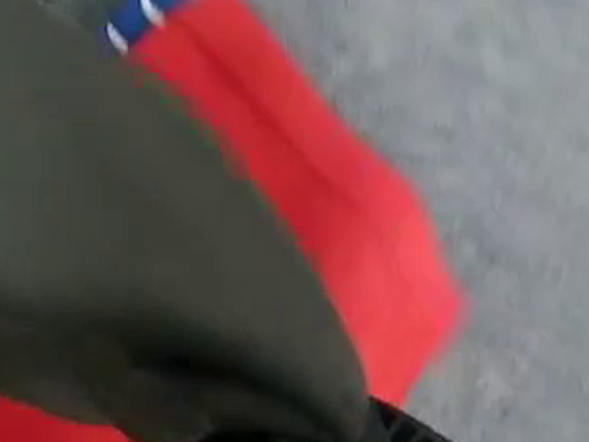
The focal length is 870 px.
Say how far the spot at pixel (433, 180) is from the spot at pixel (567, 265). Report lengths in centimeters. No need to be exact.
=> approx. 10 centimeters
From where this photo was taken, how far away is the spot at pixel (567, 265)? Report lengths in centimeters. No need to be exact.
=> approx. 40 centimeters
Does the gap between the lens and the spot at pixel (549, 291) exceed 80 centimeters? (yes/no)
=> no
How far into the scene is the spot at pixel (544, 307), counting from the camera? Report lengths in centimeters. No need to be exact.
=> approx. 39 centimeters
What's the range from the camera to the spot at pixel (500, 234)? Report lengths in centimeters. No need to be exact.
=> approx. 37 centimeters
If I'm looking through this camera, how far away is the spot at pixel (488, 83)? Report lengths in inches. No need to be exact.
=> approx. 14 inches
